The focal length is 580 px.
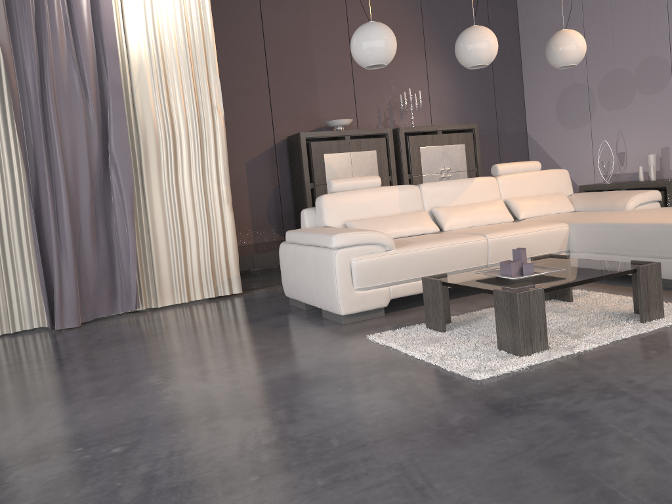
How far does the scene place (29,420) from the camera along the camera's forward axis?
7.49 feet

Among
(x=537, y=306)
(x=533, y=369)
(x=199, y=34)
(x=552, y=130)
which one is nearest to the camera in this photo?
(x=533, y=369)

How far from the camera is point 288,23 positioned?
20.1 feet

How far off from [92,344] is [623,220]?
11.1 feet

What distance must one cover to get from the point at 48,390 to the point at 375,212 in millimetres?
2335

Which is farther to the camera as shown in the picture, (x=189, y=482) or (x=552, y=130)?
(x=552, y=130)

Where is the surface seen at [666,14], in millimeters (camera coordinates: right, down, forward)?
(3253, -2053, 5722)

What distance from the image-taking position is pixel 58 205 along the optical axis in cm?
401

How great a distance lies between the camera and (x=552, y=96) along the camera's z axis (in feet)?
23.3

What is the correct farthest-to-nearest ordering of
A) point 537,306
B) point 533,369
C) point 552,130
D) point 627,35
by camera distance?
point 552,130, point 627,35, point 537,306, point 533,369

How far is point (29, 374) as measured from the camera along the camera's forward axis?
9.71ft

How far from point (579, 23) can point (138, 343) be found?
5916 mm

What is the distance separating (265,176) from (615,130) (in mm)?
3855

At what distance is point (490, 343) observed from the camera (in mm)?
2643

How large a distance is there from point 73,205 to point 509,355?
3090mm

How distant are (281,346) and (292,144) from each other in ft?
10.9

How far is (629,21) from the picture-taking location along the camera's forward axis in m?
6.08

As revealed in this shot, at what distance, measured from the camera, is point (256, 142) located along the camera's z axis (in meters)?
5.99

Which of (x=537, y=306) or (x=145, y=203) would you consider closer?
(x=537, y=306)

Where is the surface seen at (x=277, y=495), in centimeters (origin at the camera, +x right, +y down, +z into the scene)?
(-15, 72, 153)

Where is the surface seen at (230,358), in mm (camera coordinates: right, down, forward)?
(-522, 671, 2881)

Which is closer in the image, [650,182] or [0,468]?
[0,468]

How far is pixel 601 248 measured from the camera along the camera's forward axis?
12.6 feet
